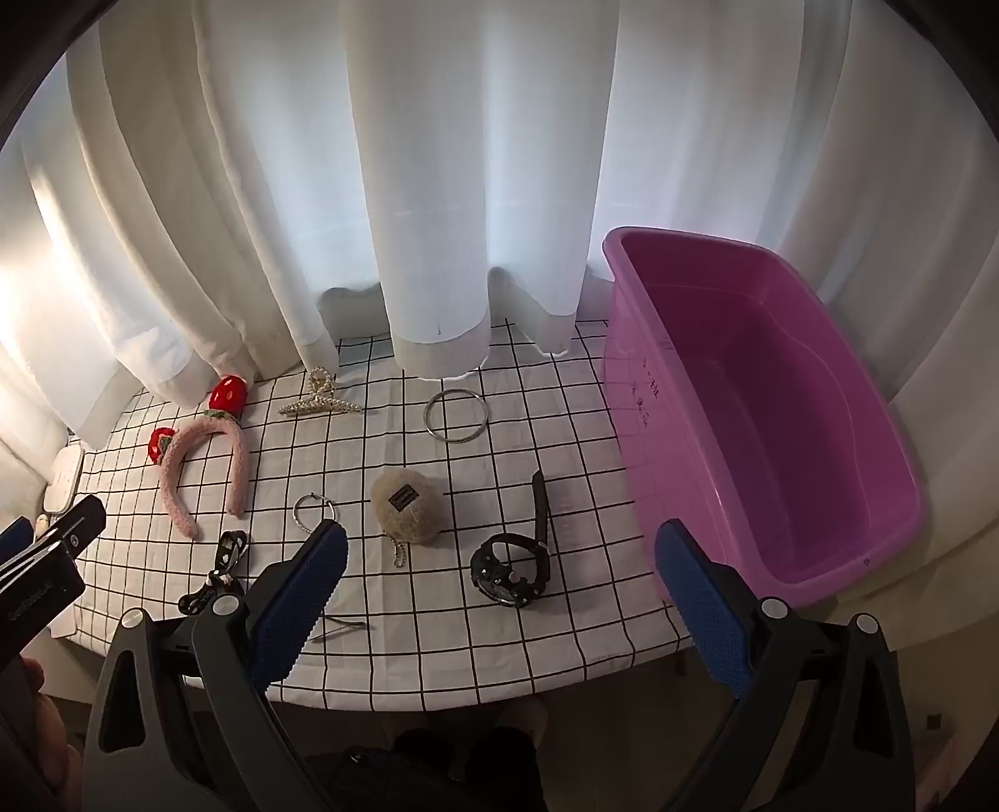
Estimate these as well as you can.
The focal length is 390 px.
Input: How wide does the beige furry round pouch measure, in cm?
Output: approximately 6.3 centimeters
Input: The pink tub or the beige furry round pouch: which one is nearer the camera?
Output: the beige furry round pouch
